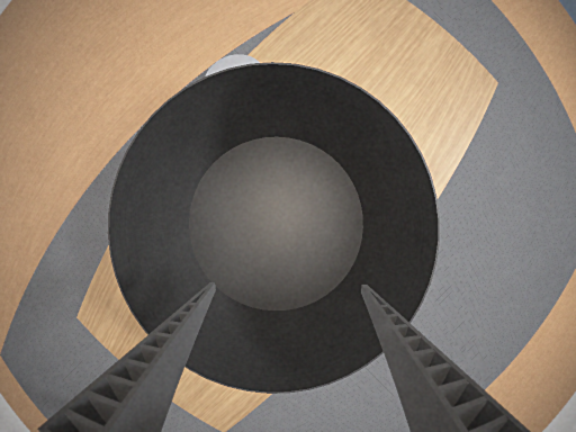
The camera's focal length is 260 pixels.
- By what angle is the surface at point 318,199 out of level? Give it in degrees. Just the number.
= 0
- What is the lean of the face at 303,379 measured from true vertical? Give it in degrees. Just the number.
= 1
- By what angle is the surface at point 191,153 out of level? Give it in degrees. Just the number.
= 72
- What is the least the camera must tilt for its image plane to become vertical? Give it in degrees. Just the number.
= 88
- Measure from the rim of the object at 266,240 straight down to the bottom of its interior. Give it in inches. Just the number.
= 4.4
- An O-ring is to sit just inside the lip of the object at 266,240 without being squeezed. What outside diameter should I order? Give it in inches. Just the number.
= 9.3
